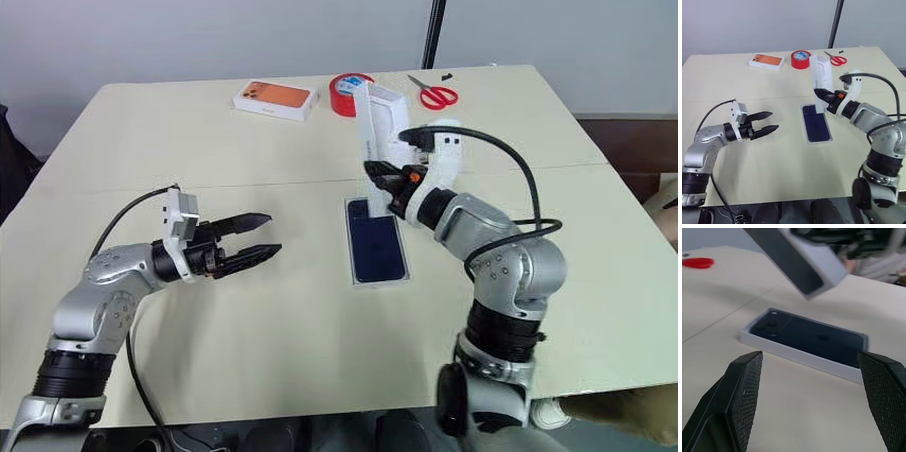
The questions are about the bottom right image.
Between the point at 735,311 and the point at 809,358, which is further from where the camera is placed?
the point at 735,311

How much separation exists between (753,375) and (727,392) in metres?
0.022

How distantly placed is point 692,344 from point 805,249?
182 millimetres

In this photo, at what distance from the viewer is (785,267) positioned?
22.5cm

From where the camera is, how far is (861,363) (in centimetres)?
10.0

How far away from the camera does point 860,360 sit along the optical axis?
0.102 metres

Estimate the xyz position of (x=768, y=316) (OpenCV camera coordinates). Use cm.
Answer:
(-3.9, -3.5, 28.0)

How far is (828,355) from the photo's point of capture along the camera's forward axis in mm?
224

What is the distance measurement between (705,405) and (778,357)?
18.1 centimetres

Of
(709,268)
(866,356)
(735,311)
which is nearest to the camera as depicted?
(866,356)

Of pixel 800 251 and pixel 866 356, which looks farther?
pixel 800 251

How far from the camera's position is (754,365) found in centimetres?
8.8

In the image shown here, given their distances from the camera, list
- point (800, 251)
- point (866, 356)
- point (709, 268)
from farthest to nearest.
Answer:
point (709, 268)
point (800, 251)
point (866, 356)

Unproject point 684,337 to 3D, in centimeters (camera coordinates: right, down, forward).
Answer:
(-14.8, -0.3, 24.6)

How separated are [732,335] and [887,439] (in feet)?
0.779

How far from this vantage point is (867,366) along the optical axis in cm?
9.2

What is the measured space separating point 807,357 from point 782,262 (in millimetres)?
119

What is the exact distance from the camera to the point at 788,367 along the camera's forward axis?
23.0cm

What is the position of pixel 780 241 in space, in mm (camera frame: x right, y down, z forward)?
(-14, -108, 199)

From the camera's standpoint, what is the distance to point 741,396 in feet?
0.218

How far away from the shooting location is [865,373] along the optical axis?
9.5cm

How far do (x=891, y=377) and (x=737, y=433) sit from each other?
0.197 feet
